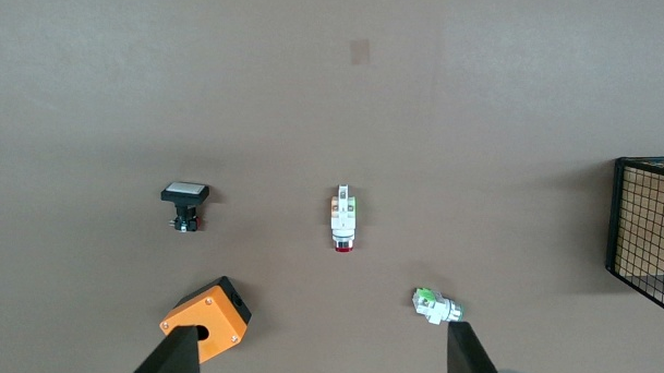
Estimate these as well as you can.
Aligning the TCP with the orange box at 214,308 requires a shift to the left.
Along the tool axis, the orange box at 214,308 sits beyond the tool tip by 0.339 metres.
